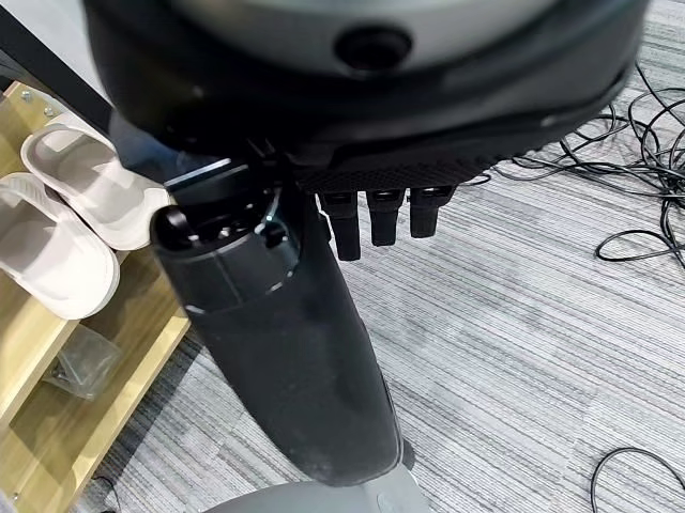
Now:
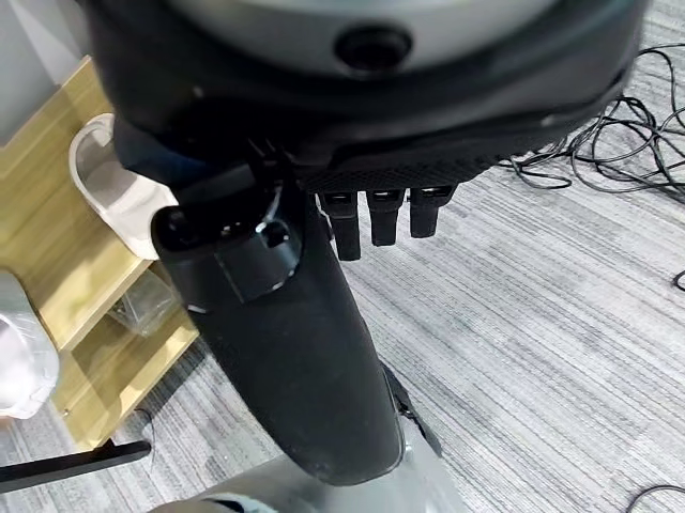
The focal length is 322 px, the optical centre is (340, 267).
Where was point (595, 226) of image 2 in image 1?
[518, 213]
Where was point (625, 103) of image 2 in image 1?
hidden
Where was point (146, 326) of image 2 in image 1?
[90, 388]
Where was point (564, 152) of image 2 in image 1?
hidden
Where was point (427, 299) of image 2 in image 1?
[380, 307]
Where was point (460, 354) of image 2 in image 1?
[419, 355]
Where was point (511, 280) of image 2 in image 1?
[453, 275]
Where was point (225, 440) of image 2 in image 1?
[196, 492]
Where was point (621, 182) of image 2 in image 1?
[534, 169]
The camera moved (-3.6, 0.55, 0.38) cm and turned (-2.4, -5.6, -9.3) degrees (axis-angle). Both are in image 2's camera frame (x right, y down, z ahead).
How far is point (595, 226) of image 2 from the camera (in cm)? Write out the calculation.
Match in image 1: (518, 213)
Lens distortion: small
Corrected for the turn = (518, 213) rotated by (2.4, 5.6, 9.3) degrees = (571, 230)
Disparity in x = 571 − 595 = -24 px
Pixels from centre = 571 − 340 = 231 px
Depth = (focal length × move right − pixels from centre × move ahead) / disparity = (322 × (-3.6) − 231 × 0.38) / (-24) = (-1159.2 − 87.78) / (-24) = -1246.98 / (-24) = 52.0 cm
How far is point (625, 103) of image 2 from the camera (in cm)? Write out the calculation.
Match in image 1: hidden, so can't triangulate
Depth by eye ≈ 57.8 cm
